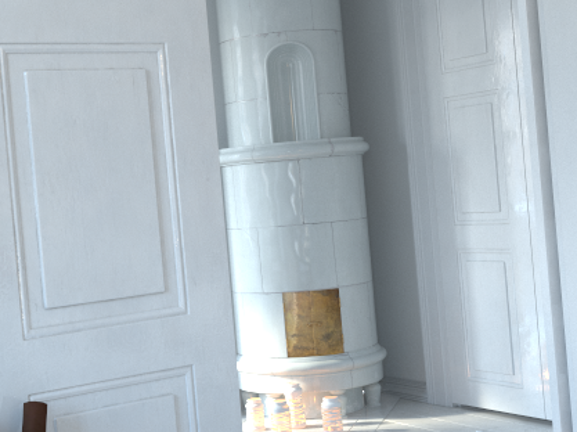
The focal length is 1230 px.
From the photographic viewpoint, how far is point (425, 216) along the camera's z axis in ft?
20.1

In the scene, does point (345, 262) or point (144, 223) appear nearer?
point (144, 223)

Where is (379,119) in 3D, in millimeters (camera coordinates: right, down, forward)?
(466, -499, 6472)

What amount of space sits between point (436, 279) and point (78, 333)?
374 centimetres

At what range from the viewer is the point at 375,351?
6110 millimetres

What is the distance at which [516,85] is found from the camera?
18.1ft

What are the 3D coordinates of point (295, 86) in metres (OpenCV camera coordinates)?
(0.03, -0.63, 6.05)

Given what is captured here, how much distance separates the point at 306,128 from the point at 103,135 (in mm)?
3492

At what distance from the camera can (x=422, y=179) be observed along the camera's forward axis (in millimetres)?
6123

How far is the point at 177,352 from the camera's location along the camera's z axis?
8.87 feet

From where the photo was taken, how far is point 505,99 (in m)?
5.60

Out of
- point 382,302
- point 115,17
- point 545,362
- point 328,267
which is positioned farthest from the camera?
point 382,302

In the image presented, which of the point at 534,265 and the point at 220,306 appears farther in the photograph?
the point at 534,265

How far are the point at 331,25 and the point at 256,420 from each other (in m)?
1.94

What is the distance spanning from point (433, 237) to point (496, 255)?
0.42 metres

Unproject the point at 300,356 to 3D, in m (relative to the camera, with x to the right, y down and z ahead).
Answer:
(0.06, 0.67, 5.92)

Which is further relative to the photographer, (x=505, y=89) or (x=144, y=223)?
(x=505, y=89)

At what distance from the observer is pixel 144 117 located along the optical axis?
2.67 meters

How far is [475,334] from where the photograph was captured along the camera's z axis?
5908 millimetres

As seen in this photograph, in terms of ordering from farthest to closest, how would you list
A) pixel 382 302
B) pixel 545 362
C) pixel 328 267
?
pixel 382 302 > pixel 328 267 > pixel 545 362

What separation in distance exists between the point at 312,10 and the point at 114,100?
137 inches

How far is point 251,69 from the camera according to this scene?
19.6 feet

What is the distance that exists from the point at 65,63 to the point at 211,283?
23.6 inches
